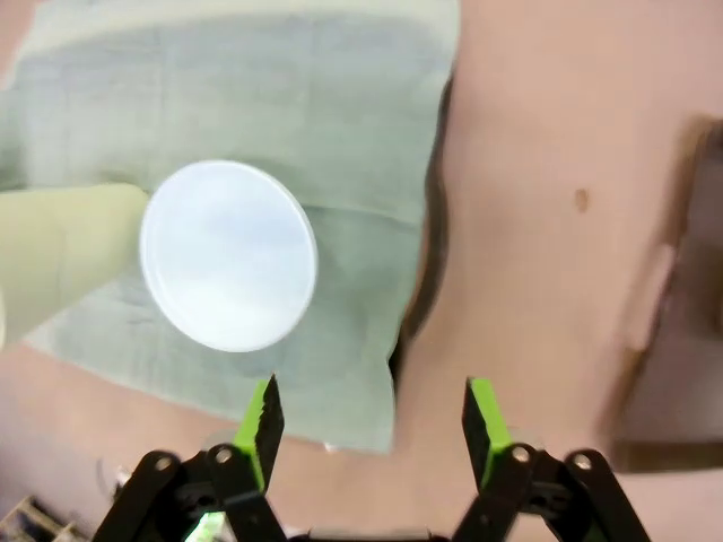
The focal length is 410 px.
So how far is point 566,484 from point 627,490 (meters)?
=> 0.330 meters
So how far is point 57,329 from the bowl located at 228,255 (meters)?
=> 0.245 meters
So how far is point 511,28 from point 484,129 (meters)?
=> 0.072 meters
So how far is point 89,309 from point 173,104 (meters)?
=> 0.196 meters
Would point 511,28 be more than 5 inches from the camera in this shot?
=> yes
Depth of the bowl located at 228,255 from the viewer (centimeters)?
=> 22.6 centimeters
